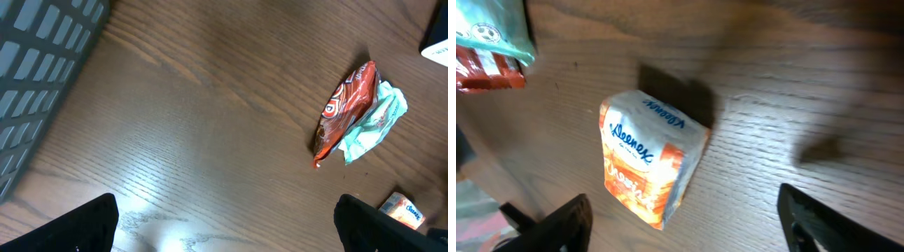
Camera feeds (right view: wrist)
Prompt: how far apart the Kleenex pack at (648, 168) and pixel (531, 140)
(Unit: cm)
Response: 22.8 cm.

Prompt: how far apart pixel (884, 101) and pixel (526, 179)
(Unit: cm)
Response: 42.6 cm.

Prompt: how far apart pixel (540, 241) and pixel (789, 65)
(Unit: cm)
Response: 10.0 cm.

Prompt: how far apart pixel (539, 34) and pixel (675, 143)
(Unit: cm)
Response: 13.5 cm.

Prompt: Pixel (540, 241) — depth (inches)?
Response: 2.5 in.

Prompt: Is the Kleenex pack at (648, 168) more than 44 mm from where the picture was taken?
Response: Yes.

